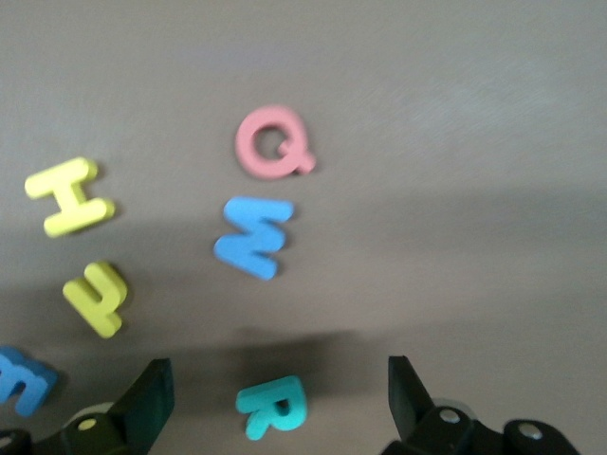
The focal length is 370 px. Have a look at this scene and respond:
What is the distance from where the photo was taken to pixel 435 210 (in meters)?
0.185

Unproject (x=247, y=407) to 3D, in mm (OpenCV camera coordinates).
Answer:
(-30, 91, 187)

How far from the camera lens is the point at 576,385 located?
0.649 ft

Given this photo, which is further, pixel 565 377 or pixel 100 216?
pixel 565 377

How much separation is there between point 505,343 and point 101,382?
216 mm

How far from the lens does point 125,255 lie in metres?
0.184

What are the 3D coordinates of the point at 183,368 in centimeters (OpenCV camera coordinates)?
(-6.4, 7.3, 19.2)

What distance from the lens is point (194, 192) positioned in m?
0.181

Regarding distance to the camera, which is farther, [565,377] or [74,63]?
[565,377]

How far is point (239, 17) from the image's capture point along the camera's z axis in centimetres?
17.1

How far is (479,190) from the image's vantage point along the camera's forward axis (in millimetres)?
184

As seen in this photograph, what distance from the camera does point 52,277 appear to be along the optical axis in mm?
185

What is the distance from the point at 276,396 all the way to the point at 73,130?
6.52 inches

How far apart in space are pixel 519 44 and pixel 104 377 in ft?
0.881

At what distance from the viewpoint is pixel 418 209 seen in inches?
7.26

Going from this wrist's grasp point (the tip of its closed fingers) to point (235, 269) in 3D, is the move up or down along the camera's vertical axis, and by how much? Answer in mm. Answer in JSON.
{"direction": "up", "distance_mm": 39}

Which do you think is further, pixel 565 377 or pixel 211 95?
pixel 565 377

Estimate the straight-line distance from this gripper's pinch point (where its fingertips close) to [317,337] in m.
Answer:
0.033

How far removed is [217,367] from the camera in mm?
193

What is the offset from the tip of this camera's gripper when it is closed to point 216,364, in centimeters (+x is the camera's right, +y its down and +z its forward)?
(-3.6, 1.2, 2.9)

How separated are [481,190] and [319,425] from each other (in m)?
0.151

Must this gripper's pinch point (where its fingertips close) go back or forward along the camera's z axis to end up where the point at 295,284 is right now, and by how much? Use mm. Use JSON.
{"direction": "forward", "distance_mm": 24}

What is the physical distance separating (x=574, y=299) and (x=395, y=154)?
0.401 ft

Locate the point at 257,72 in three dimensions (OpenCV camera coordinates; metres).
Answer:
(-0.023, -0.075, 0.175)

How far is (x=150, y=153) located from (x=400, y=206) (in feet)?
0.414
